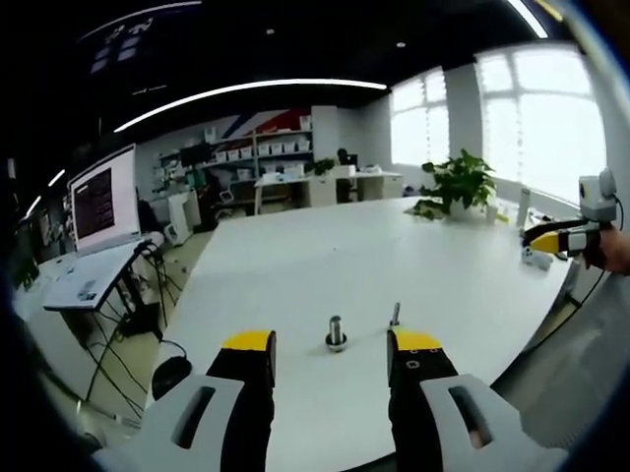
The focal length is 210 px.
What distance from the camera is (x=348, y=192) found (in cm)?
405.1

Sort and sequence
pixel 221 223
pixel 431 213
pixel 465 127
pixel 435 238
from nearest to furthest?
pixel 435 238, pixel 431 213, pixel 221 223, pixel 465 127

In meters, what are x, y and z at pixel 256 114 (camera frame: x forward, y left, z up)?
(4.410, 1.858, 3.218)

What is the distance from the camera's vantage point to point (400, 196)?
325.6cm

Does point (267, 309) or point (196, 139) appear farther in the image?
point (196, 139)

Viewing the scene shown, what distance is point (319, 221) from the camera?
95.7 cm

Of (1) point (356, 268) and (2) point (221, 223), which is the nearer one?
(1) point (356, 268)

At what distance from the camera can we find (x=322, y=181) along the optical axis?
116.06 inches

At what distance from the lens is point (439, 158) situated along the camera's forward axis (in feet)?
9.093

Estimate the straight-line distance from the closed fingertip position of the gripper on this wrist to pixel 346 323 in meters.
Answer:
0.273

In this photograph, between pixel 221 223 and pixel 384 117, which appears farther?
pixel 384 117

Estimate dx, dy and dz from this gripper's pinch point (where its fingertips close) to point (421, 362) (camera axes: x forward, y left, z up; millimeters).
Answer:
(-53, -42, -2)

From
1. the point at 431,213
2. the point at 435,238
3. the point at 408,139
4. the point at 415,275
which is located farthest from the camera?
the point at 408,139

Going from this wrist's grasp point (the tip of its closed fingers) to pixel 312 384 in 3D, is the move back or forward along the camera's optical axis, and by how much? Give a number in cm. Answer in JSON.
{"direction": "forward", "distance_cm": 12.7}

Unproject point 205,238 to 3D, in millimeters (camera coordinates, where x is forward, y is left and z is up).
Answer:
(3106, 2106, 27)

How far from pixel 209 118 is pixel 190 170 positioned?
6.661 ft

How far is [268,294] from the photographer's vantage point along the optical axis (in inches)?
18.37

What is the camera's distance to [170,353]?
0.887 feet

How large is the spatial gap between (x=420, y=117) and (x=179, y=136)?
5561mm

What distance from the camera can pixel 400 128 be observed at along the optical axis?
353.9 cm

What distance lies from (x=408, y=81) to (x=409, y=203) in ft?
11.065

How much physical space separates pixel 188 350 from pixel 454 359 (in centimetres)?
47.6

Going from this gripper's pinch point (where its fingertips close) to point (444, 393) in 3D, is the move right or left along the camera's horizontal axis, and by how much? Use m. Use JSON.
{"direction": "right", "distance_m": 0.042}

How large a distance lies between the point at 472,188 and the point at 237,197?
4.837 metres

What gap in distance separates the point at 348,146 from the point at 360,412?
558.9 cm

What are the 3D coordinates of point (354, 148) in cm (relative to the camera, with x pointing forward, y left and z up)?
(513.0, -68.8, 241.5)

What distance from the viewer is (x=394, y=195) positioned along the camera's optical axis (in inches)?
127.83
